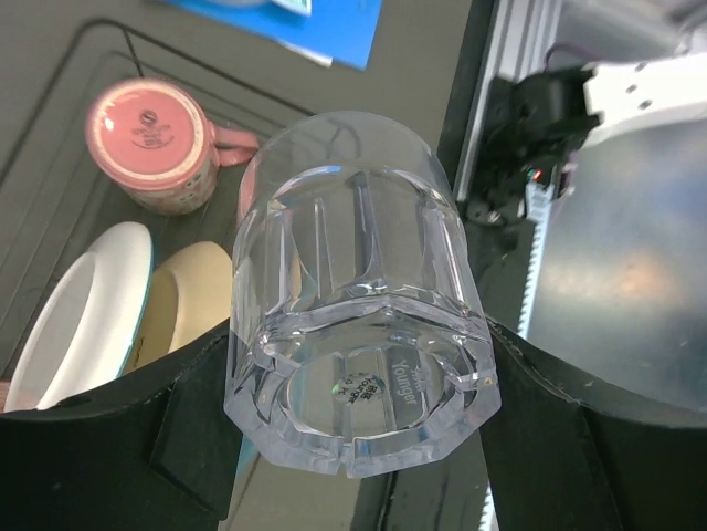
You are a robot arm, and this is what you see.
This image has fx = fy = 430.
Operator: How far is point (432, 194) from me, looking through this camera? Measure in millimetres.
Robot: About 120 millimetres.
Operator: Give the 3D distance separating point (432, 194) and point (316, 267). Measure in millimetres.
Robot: About 44 millimetres.
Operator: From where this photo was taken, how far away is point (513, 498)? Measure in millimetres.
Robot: About 102 millimetres.
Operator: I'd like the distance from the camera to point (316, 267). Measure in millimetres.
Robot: About 95 millimetres.
